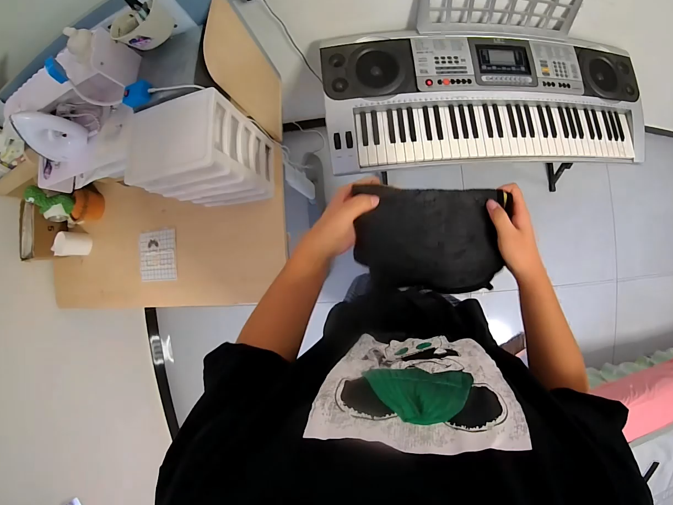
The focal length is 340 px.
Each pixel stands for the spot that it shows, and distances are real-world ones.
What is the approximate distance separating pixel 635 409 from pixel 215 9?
5.565 feet

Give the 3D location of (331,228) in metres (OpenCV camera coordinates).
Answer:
(-0.006, -0.028, 0.393)

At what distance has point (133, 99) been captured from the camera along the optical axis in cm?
50.9

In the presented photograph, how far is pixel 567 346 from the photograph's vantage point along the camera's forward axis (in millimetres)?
342

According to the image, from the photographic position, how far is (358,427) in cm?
21.0

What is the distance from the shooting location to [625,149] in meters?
0.690

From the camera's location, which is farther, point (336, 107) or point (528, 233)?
point (336, 107)

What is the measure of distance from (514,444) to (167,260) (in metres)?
0.895

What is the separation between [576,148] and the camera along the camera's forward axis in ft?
2.386

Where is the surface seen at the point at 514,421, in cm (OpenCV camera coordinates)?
(13.0, 12.7, 20.3)

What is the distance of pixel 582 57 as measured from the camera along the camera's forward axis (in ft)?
2.171

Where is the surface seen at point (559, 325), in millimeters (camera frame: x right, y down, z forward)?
(278, 91, 349)

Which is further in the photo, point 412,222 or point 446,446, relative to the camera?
point 412,222

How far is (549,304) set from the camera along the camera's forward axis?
1.168 feet

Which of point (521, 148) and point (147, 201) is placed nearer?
point (521, 148)

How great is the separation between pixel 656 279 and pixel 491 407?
1.795m

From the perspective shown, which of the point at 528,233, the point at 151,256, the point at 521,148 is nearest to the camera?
the point at 528,233

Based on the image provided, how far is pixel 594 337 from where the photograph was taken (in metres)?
1.285

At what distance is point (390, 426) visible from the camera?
0.213 m

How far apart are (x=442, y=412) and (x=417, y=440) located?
3.4 cm

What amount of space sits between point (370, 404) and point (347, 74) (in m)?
0.791

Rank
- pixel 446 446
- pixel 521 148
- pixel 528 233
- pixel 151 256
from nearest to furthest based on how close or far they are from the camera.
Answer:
pixel 446 446
pixel 528 233
pixel 521 148
pixel 151 256

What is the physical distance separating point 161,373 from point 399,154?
161.5 centimetres
